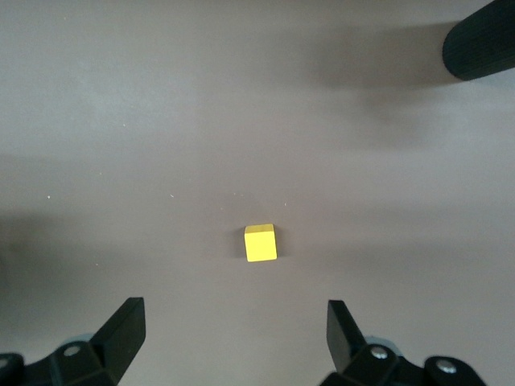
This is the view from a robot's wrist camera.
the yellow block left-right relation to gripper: Right.
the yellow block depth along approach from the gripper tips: 34.0 centimetres.
